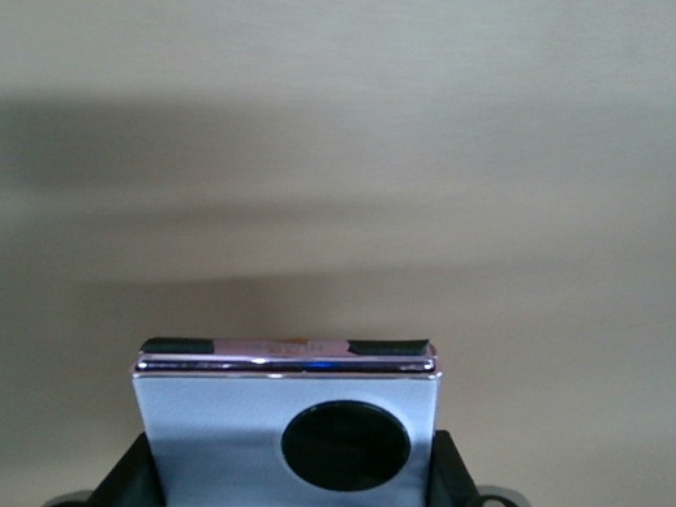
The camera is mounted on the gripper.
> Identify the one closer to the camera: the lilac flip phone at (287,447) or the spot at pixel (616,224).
the lilac flip phone at (287,447)
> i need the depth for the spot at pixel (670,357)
roughly 9.9 inches
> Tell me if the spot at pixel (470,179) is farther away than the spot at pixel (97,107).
yep
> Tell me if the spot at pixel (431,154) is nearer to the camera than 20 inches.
yep
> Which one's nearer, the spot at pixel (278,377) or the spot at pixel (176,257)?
the spot at pixel (278,377)
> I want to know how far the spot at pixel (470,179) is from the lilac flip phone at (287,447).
roughly 5.0 inches
